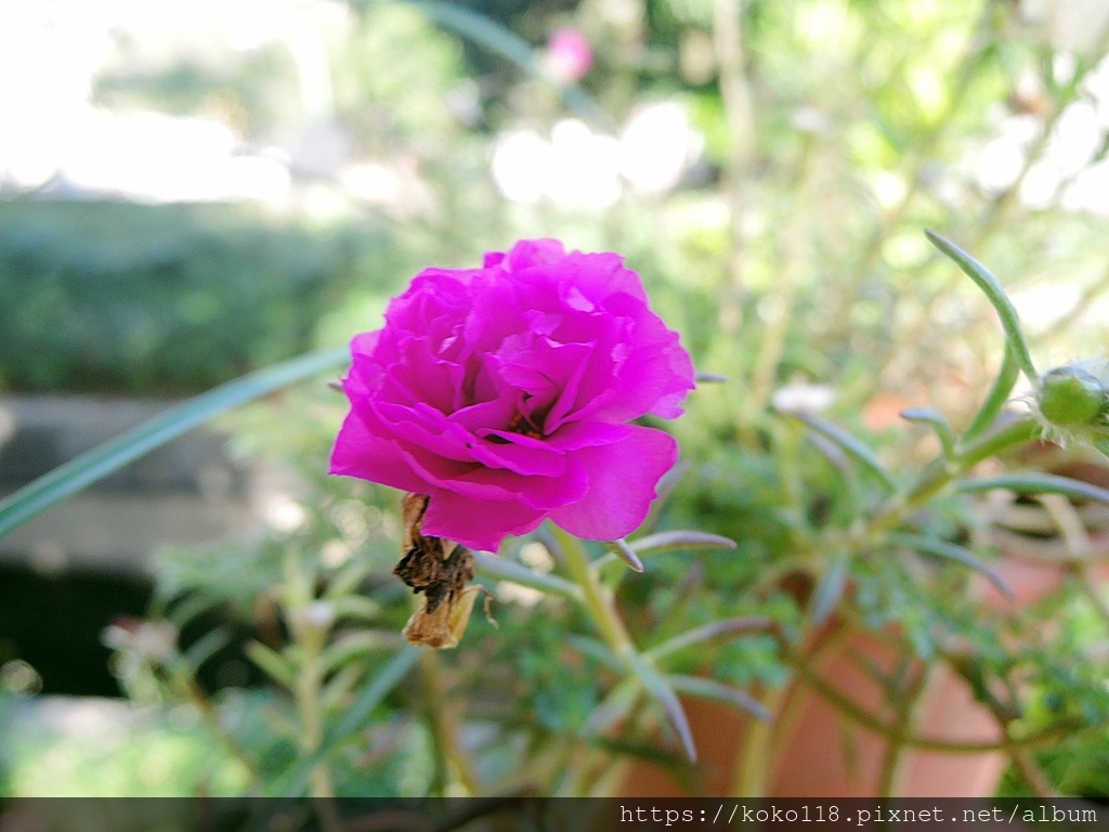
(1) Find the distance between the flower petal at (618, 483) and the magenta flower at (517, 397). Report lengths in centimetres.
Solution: Around 1.4 cm.
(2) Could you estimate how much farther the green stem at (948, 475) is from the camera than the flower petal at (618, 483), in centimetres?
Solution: 3.7 cm.
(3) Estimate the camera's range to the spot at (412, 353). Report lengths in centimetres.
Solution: That's 11.3 cm.
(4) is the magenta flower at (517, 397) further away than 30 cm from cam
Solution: No.
